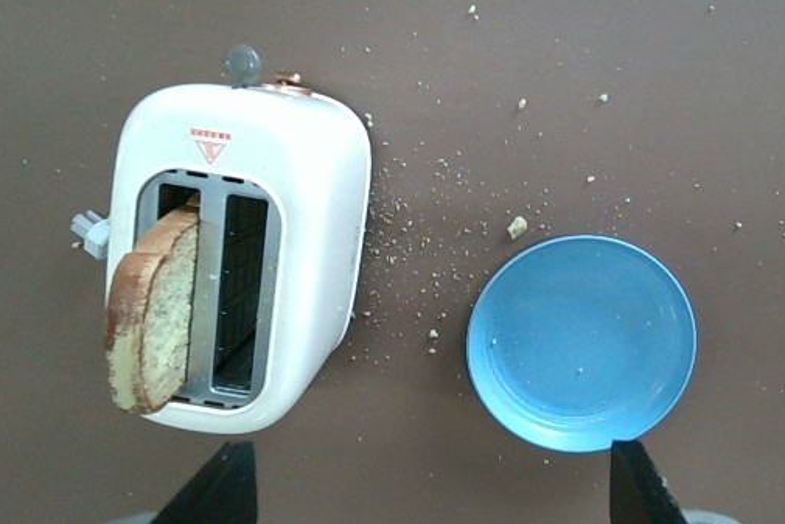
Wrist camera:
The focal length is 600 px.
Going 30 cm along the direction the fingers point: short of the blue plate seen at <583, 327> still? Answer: Yes
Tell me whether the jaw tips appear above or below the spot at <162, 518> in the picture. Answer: Above
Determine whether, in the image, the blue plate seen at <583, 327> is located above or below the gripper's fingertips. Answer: Above
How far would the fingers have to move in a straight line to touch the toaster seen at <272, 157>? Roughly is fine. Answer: 24 cm
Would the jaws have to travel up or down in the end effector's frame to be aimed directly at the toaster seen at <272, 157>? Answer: Up
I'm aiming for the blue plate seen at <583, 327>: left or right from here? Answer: Right
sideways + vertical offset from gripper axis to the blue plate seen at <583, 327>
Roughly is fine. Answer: Right by 11 cm; down by 6 cm
